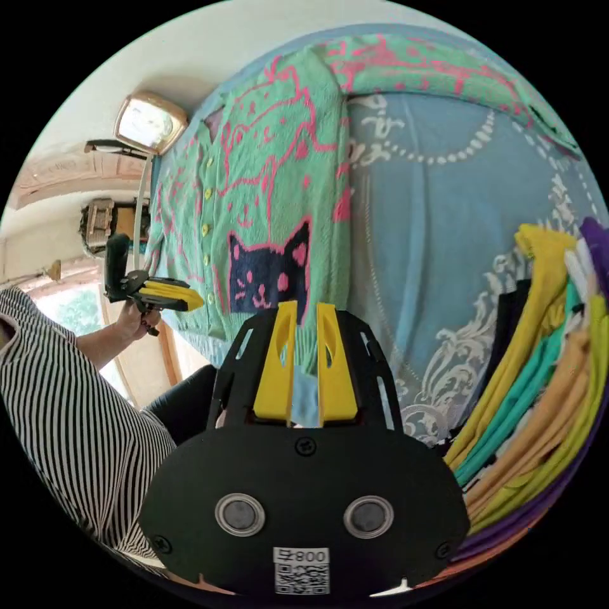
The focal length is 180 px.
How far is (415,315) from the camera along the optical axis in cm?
21.8

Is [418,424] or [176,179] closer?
[418,424]

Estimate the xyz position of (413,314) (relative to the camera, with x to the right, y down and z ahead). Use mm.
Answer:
(148, 6, 219)

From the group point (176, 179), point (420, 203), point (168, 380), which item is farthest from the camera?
point (168, 380)

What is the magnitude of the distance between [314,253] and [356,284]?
0.255ft

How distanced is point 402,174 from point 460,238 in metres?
0.12

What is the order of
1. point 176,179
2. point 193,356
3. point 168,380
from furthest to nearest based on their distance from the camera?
point 168,380, point 193,356, point 176,179

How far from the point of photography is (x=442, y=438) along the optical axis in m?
0.21

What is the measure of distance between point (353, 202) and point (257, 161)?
24.0 cm

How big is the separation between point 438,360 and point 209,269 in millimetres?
537

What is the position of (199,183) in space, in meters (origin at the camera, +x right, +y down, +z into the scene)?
(-0.328, -0.384, 0.403)

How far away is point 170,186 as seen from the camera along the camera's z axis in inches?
20.29

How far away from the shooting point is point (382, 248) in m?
0.23

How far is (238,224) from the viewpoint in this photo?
1.171 ft

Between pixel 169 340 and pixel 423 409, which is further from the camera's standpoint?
pixel 169 340

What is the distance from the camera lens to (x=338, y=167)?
21.0 centimetres

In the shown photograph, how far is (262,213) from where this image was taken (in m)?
0.31

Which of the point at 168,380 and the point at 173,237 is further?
the point at 168,380

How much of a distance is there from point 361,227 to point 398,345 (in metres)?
0.18

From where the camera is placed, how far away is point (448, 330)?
196 mm

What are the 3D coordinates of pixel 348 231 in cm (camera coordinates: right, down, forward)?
(5.9, -11.2, 23.5)

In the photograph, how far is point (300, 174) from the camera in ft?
0.83

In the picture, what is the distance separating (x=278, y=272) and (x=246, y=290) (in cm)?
10.6
